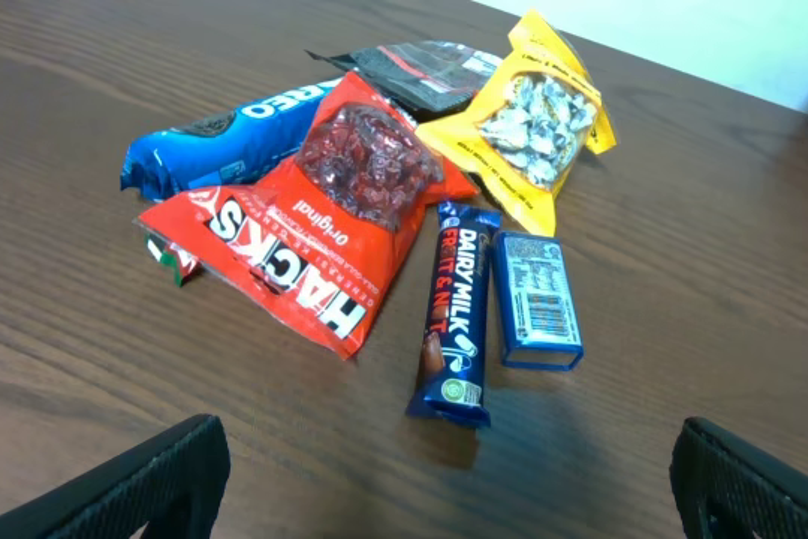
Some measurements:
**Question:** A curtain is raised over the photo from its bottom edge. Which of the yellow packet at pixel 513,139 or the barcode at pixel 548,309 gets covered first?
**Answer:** the barcode

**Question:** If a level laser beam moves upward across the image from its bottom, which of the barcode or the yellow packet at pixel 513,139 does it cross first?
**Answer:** the barcode

